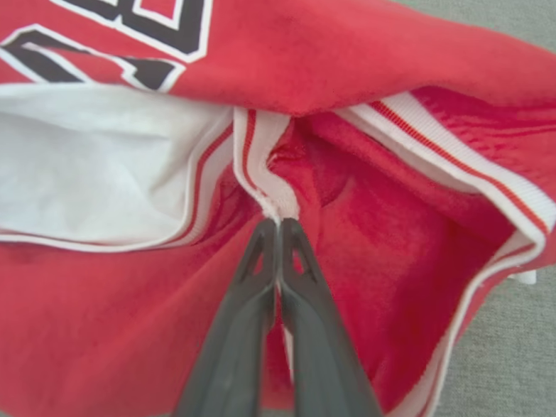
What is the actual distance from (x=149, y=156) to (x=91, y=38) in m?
0.038

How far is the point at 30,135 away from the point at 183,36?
0.055 metres

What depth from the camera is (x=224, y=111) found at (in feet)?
0.356

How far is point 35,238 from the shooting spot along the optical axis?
0.379 feet

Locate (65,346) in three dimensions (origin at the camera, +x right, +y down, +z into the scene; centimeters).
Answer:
(-6.7, 4.4, 10.9)

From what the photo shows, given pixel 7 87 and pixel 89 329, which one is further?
pixel 89 329

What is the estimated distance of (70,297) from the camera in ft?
0.373

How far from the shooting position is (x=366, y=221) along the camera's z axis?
138mm

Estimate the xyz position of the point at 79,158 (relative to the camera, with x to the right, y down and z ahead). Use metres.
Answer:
(-0.061, -0.016, 0.110)

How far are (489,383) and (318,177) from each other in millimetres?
105

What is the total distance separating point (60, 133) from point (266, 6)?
2.84 inches

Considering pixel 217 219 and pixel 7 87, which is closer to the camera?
pixel 7 87

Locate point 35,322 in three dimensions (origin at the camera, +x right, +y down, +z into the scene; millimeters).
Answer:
(-77, 36, 110)

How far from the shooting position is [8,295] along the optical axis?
0.370 feet

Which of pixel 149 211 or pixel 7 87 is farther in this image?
pixel 149 211

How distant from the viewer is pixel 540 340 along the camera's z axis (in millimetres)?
134

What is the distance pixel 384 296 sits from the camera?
131mm

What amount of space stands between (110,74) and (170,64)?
0.016 m

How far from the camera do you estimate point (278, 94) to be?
10.2 cm

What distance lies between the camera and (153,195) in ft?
0.381

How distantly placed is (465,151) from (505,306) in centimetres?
7.6
